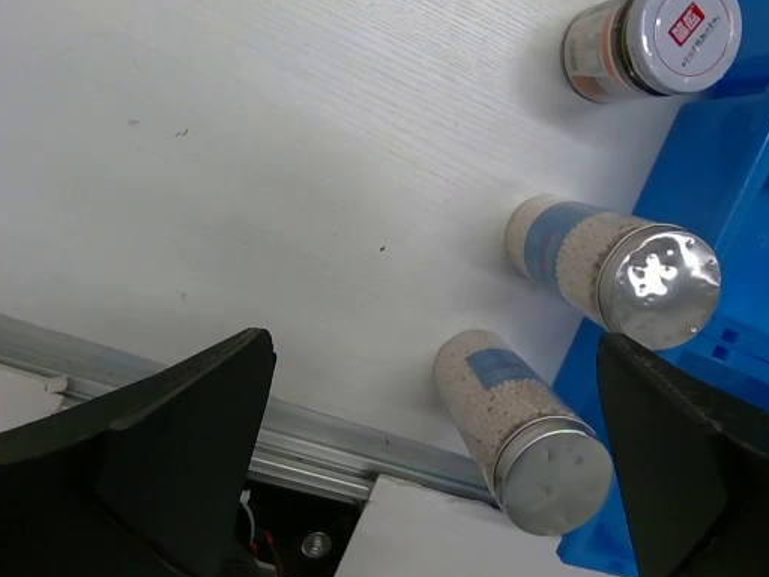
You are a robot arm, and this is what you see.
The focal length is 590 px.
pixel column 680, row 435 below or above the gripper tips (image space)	below
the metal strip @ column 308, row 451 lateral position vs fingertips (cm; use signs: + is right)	-9.6
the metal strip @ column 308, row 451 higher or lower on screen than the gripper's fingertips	lower
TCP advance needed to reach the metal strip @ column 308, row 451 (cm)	8.3
